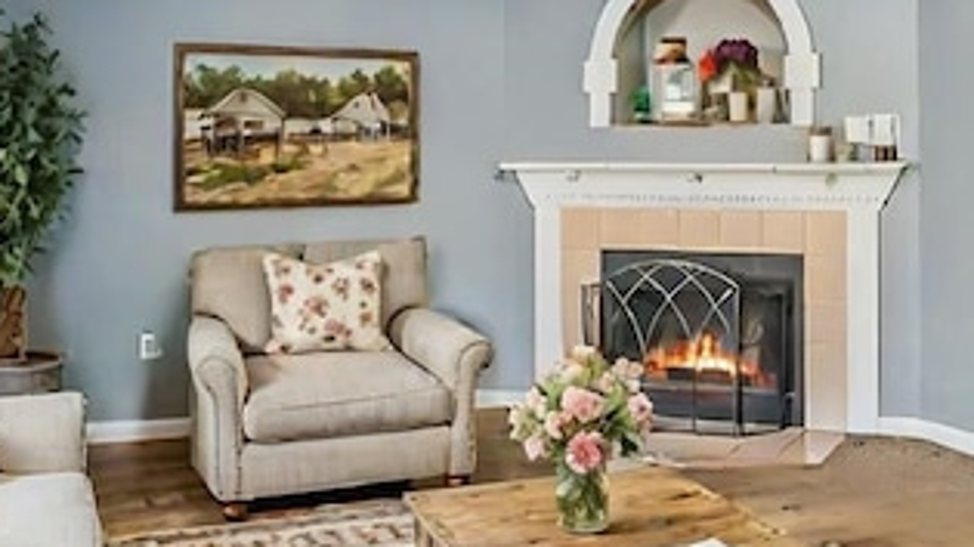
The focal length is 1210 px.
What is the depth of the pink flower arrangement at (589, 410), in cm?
272.3
